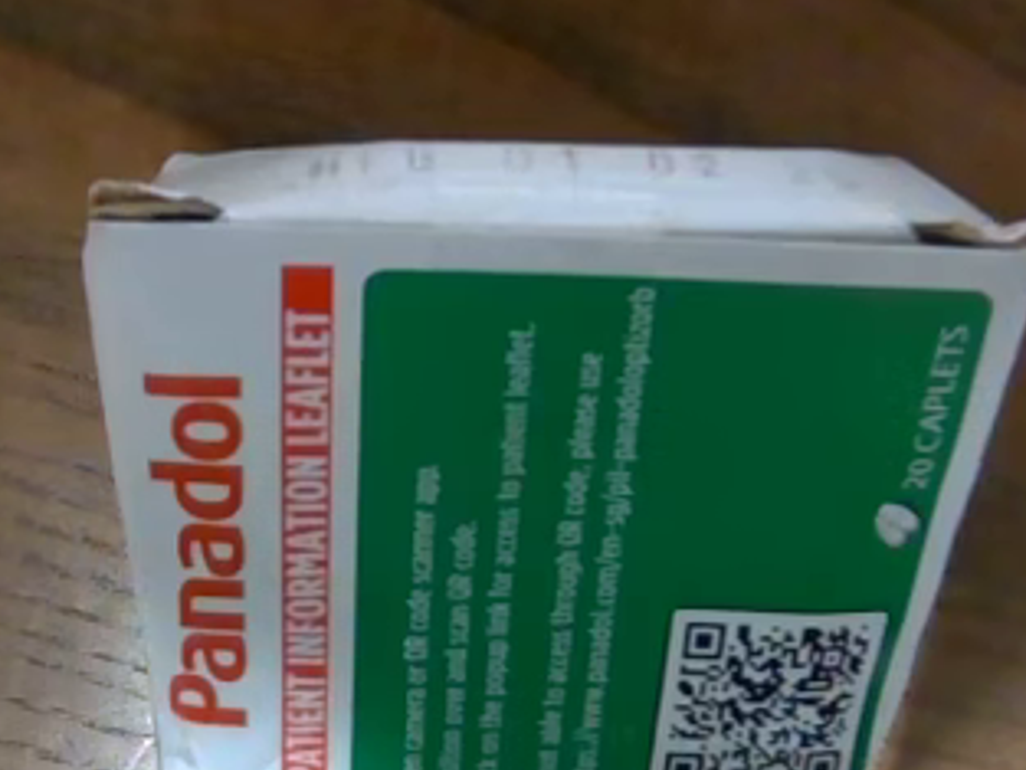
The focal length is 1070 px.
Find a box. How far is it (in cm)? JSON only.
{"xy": [552, 398], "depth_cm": 5.9}
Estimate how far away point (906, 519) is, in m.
0.06
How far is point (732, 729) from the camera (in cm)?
6.8
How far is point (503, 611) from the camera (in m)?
0.06
